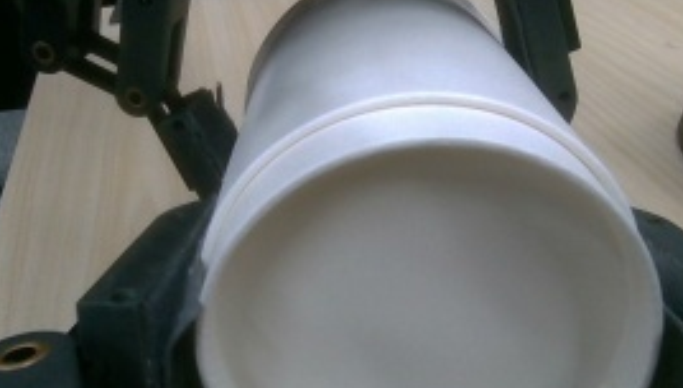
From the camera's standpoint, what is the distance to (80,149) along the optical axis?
275 mm

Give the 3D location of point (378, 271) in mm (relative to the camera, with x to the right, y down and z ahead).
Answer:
(4, 9, 64)

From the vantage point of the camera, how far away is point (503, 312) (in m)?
0.07

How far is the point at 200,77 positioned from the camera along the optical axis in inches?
13.01

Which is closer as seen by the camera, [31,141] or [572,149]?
[572,149]

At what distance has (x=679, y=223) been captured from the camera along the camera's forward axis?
22.8 cm

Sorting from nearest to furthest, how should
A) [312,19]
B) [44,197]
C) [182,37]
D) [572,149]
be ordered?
[572,149] → [312,19] → [182,37] → [44,197]

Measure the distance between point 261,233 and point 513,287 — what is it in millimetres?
30

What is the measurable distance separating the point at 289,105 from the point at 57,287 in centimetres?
17.5

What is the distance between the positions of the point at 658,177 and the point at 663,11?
0.653 feet

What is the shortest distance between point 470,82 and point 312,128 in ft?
0.07

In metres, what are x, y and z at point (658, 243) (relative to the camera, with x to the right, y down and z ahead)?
(0.046, 0.007, 0.078)

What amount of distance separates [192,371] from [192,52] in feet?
1.02

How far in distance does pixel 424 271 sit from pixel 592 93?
0.28 m

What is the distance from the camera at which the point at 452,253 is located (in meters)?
0.06

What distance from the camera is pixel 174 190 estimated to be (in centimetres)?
25.0

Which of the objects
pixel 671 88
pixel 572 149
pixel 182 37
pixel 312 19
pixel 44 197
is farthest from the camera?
pixel 671 88

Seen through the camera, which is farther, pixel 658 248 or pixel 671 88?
pixel 671 88

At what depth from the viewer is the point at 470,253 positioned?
2.49 inches

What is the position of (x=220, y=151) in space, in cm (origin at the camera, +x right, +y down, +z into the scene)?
(-3.0, -1.1, 14.0)

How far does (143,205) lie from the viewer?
0.24 metres

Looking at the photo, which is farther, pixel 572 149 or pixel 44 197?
pixel 44 197

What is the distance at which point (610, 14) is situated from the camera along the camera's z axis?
385mm
